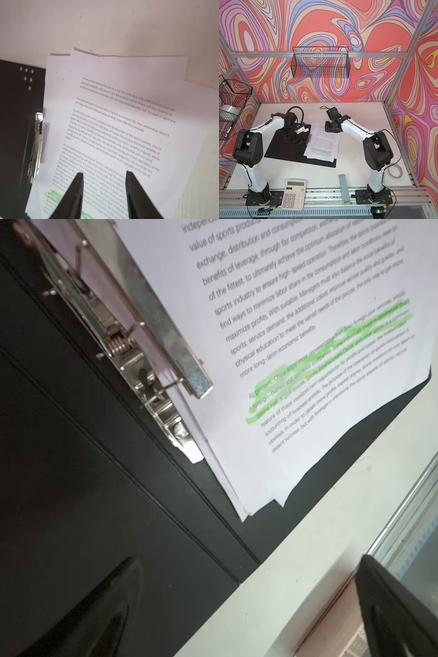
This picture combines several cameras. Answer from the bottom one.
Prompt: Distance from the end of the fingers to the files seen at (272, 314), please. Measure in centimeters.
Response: 12.2 cm.

